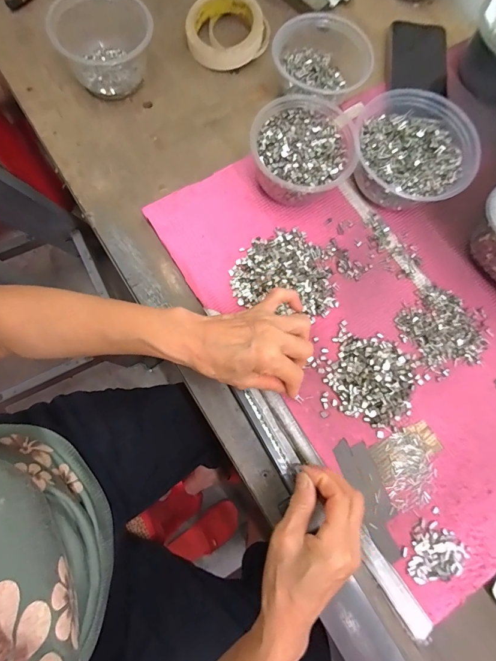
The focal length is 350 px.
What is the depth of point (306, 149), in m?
0.377
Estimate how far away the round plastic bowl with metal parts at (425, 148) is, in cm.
41.0
